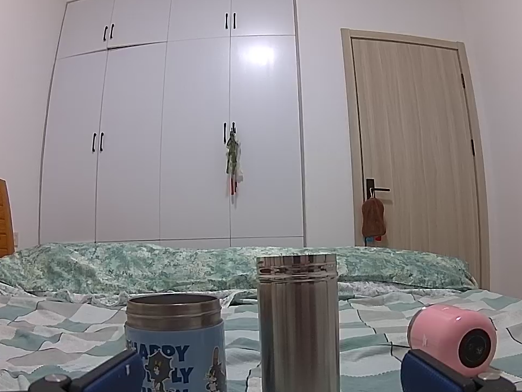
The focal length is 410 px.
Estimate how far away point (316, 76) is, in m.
2.35
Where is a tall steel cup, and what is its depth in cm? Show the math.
Location: (300, 350)
Endpoints: (260, 352), (339, 350)
Size in the image = sqrt((339 - 260)^2 + (352 - 350)^2) = 79 px
Physical size ≈ 6.0 cm
Distance = focal length * physical size / size in the image = 410 * 6.0 / 79 = 31.1 cm
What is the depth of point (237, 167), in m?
2.32
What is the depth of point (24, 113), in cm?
204.8
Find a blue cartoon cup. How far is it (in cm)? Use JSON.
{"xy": [176, 369], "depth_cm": 27.6}
